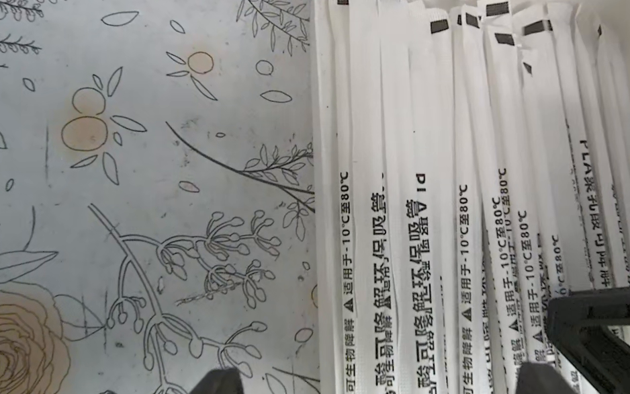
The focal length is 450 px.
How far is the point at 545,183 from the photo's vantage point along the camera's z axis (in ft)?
0.601

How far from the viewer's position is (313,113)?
0.168 m

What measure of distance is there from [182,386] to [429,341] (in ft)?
0.268

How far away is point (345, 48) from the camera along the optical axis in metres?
0.166

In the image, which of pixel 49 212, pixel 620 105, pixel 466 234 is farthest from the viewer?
pixel 620 105

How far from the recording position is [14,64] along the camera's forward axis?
0.490 ft

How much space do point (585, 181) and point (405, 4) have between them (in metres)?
0.109

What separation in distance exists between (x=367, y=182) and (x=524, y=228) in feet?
0.227

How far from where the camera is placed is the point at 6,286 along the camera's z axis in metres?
0.146

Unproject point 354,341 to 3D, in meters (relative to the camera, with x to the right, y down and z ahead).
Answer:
(0.015, 0.044, 0.158)

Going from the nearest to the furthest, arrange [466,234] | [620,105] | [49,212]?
1. [49,212]
2. [466,234]
3. [620,105]

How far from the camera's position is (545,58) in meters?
0.188

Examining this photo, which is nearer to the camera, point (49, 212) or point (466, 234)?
point (49, 212)

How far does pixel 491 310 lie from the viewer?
17.3 centimetres

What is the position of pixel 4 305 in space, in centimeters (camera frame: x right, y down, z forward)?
(-8.6, 2.7, 14.6)

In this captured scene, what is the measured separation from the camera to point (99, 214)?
0.153 m

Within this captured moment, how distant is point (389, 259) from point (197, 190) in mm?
70

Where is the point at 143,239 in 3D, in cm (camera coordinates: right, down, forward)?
(-5.3, 1.1, 15.5)

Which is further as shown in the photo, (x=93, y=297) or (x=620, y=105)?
(x=620, y=105)

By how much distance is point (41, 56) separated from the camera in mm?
151

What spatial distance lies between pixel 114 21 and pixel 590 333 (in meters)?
0.198

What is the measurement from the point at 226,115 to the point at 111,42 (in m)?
0.043

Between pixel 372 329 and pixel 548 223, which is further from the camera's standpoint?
pixel 548 223
